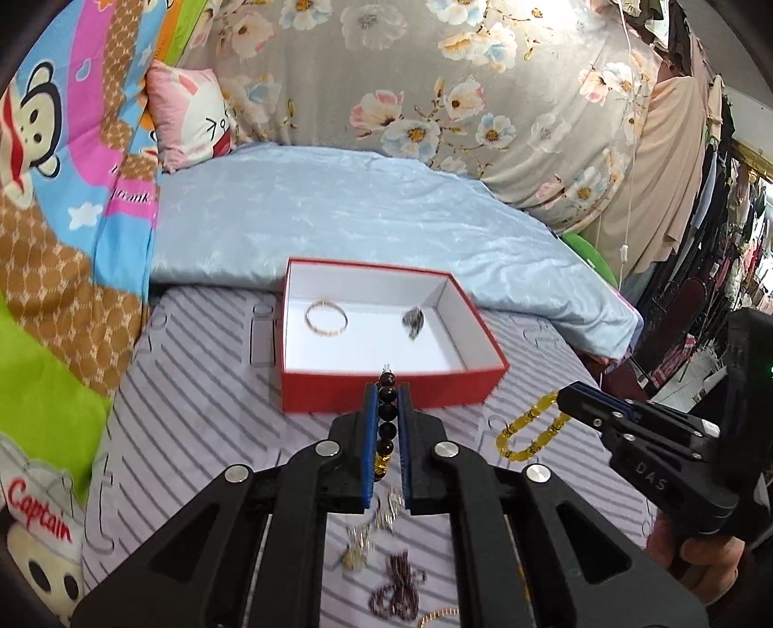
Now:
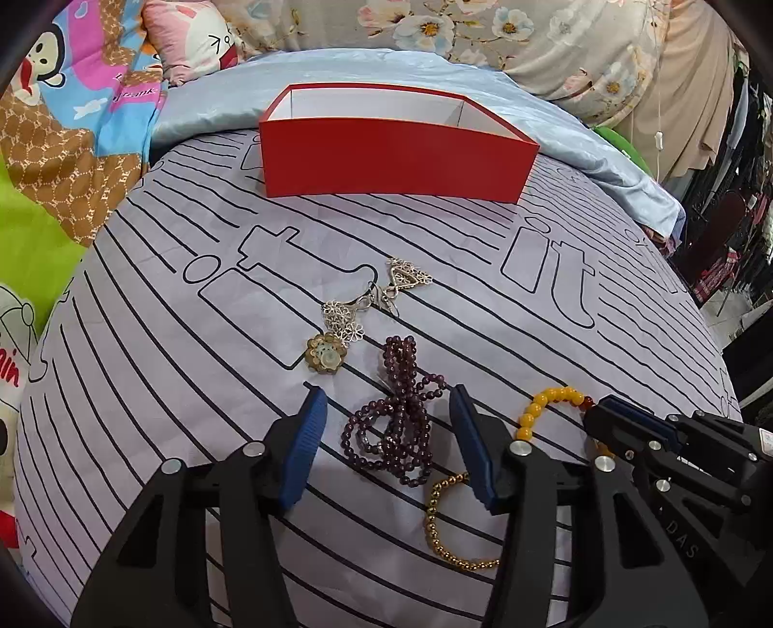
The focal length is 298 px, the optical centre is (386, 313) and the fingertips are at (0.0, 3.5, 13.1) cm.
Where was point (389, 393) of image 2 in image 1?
[393, 579]
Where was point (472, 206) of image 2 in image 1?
[447, 418]
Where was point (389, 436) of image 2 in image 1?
[396, 601]
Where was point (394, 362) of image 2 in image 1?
[396, 566]
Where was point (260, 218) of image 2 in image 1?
[282, 441]
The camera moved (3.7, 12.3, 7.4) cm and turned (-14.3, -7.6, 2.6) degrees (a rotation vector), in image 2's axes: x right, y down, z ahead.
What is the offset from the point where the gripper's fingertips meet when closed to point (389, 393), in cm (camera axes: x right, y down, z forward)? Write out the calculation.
Same point in image 1: (393, 579)
Lens distortion: too large to triangulate
Depth ≈ 13.2 cm
Right of the camera = (x - centre x) · depth / focal length = (389 - 386) · 13.2 / 298 = 0.1 cm
Down from the camera = (y - centre y) · depth / focal length = (393 - 313) · 13.2 / 298 = 3.5 cm
From the fingertips = (right, down, depth) - fingertips = (0.1, 3.5, 13.2) - (0.0, 3.5, 13.1) = (0.1, 0.0, 0.1) cm
Would the fingertips close on that exact spot? yes
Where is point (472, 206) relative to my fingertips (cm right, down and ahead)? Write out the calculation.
Same point in image 1: (447, 418)
Lens distortion: too large to triangulate
Depth ≈ 23.6 cm
Right of the camera ≈ 7.4 cm
Down from the camera ≈ -9.2 cm
From the fingertips = (right, down, depth) - fingertips = (7.4, -9.2, 23.6) - (0.0, 3.5, 13.1) = (7.4, -12.7, 10.5) cm
Would the fingertips close on that exact spot? no
